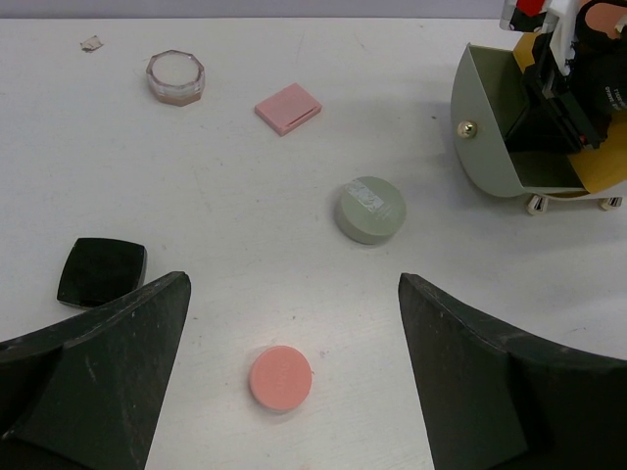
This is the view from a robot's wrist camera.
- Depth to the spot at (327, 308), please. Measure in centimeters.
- 39.4 centimeters
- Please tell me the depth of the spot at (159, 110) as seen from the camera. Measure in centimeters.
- 46.4 centimeters
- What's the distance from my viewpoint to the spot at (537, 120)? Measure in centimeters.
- 37.0 centimeters
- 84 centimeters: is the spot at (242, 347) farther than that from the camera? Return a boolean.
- false
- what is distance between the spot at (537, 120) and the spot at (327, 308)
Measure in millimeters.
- 276 millimeters
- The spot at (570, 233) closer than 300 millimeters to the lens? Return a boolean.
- false
